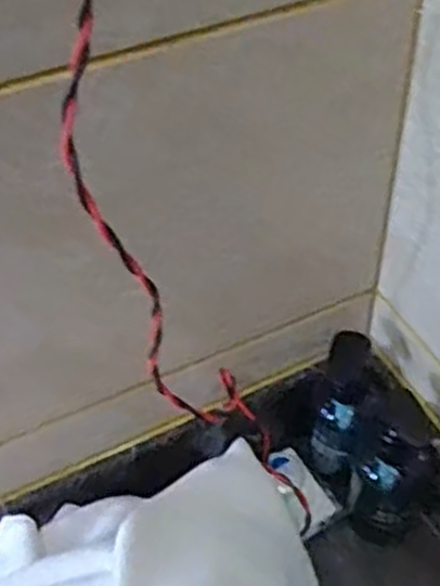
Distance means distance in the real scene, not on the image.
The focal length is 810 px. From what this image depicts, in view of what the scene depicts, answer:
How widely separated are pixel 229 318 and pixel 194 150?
0.583 ft

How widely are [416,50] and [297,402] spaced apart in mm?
340

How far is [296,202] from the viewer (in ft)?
1.96

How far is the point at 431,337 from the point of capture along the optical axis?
66.2cm

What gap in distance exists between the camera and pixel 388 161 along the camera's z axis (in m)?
0.61

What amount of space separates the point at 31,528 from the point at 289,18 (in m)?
0.42

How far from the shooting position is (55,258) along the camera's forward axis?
0.54 m

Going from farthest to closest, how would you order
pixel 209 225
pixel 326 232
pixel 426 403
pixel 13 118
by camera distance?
pixel 426 403
pixel 326 232
pixel 209 225
pixel 13 118

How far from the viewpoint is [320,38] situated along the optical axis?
50.2 centimetres

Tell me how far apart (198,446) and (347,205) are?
24.6cm

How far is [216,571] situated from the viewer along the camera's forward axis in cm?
55.1

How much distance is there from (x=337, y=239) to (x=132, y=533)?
26.5 centimetres

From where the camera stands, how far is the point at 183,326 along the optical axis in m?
0.63

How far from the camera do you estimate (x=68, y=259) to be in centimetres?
53.9

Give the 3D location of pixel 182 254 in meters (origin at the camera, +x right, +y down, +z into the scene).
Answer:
(-0.026, -0.028, 0.571)

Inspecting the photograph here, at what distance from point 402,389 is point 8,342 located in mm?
326

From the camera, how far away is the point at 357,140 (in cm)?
57.9

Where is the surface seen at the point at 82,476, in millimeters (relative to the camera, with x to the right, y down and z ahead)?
(-111, 147, 675)

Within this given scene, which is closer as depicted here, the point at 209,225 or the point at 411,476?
the point at 209,225

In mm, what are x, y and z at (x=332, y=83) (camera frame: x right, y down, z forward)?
(75, -140, 533)

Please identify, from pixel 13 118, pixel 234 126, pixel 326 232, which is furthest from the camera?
pixel 326 232

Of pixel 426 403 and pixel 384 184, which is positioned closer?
pixel 384 184

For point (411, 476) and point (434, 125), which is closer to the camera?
point (434, 125)
